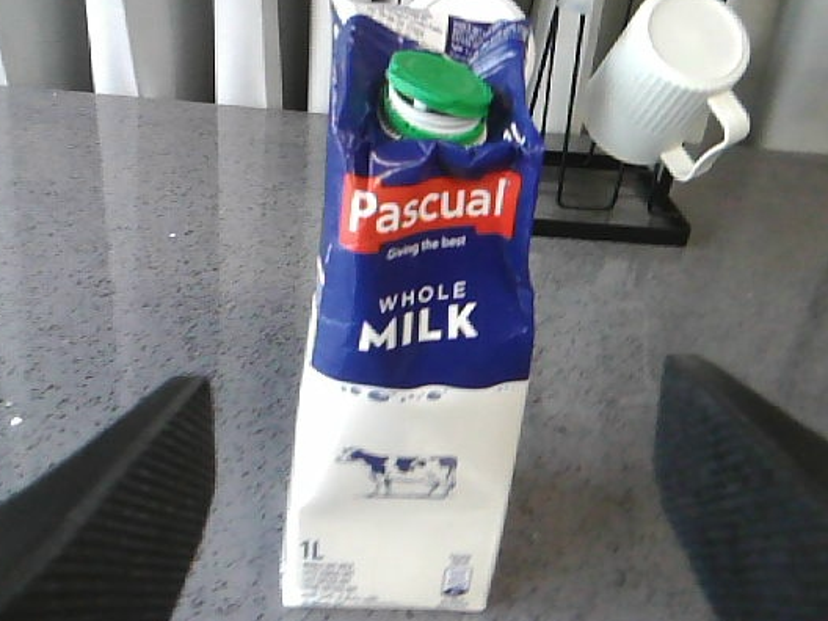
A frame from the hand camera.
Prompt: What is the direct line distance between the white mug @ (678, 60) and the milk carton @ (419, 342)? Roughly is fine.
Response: about 32 cm

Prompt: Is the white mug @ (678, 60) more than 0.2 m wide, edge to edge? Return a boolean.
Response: false

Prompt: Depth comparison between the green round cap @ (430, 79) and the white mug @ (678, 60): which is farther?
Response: the white mug

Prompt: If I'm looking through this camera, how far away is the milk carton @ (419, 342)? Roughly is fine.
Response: about 22 cm

